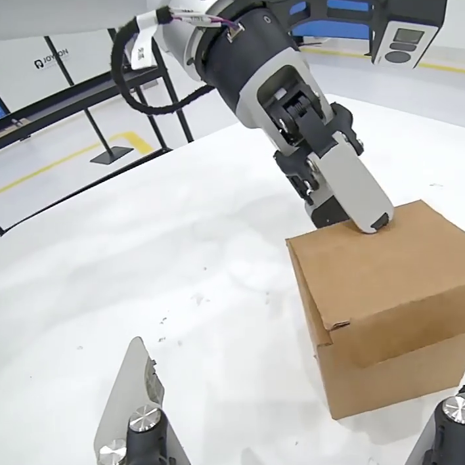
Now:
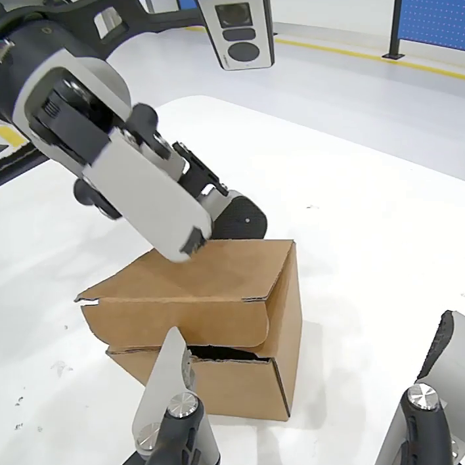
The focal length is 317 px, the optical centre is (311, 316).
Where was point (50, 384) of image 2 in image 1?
[192, 311]
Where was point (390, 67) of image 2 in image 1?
out of view
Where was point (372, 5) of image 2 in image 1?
out of view
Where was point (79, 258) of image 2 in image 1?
[218, 217]
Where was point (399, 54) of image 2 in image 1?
out of view
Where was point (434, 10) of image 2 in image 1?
out of view
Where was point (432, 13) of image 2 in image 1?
out of view
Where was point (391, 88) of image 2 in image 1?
out of view
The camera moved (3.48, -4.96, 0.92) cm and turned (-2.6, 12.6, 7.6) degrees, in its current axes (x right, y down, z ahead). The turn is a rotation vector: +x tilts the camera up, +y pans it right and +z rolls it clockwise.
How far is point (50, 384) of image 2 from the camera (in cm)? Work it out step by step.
In image 1: (192, 311)
Lens distortion: small
Corrected for the turn = (192, 311) rotated by (2.6, -12.6, -7.6) degrees = (103, 318)
Parallax in y = 318 − 384 = -66 px
Pixels from centre = 318 − 316 = 2 px
Depth = (focal length × move down − pixels from centre × move ahead) / parallax = (317 × (-4.96) − 2 × 0.92) / (-66) = (-1572.32 − 1.84) / (-66) = -1574.16 / (-66) = 23.9 cm
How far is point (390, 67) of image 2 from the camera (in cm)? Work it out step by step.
In image 1: out of view, so can't triangulate
Depth by eye ≈ 224.3 cm
